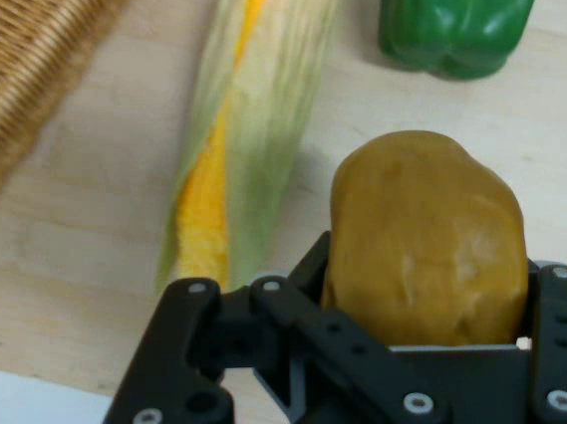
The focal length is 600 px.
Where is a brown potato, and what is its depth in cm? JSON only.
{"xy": [425, 240], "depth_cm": 14.8}
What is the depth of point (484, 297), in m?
0.142
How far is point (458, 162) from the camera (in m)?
0.167
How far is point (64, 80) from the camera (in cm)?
28.8
